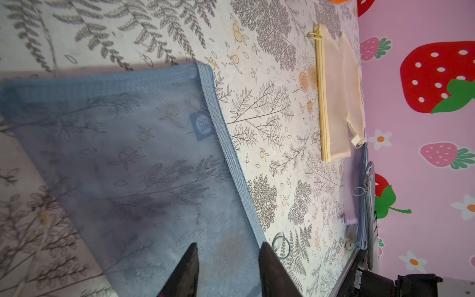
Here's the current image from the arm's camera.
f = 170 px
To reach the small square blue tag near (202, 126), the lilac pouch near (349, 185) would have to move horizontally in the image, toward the left.
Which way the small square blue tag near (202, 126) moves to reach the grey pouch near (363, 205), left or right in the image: right.
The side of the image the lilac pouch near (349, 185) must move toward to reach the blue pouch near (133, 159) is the left.
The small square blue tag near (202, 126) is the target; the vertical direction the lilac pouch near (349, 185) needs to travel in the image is up.
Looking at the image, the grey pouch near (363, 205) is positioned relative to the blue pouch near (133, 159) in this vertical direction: down.
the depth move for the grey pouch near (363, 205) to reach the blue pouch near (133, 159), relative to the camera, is closer
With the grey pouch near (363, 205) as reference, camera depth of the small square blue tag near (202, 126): closer.
